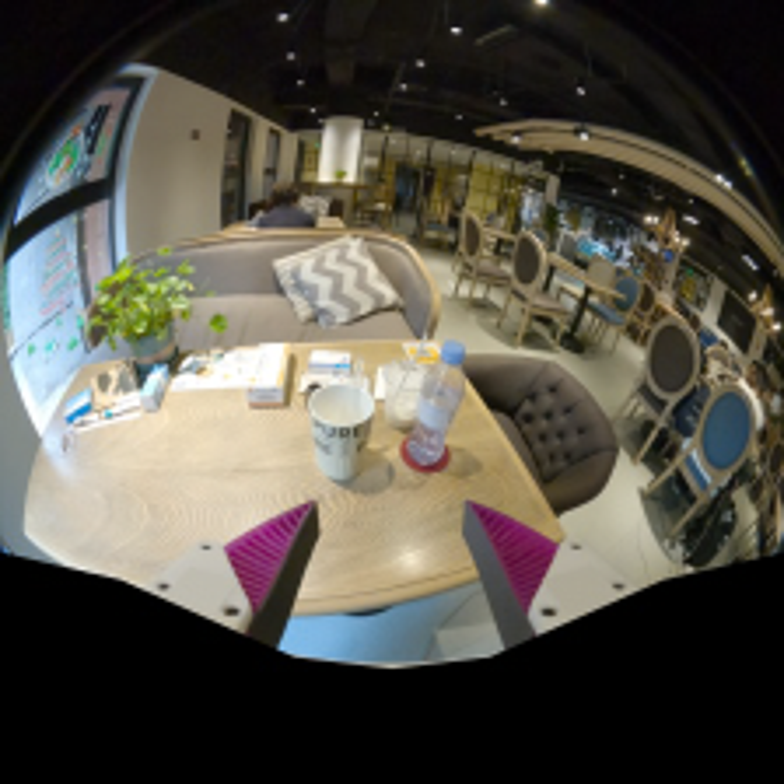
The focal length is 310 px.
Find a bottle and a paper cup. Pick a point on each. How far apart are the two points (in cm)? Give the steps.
Bottle: pixel (442, 393), depth ≈ 41.7 cm
Paper cup: pixel (341, 446), depth ≈ 40.6 cm
Offset in the image plane ≈ 15.6 cm
Depth offset = 41.7 - 40.6 = 1.1 cm
Total distance = √(offset in the image plane² + depth offset²) = √(15.6² + 1.1²) = 15.6 cm
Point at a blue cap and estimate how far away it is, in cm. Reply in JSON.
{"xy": [453, 351], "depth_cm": 39.5}
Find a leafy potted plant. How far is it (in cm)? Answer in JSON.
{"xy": [141, 306], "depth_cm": 45.9}
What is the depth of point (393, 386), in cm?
54.7
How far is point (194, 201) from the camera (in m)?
1.979
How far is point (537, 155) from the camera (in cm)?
433.1
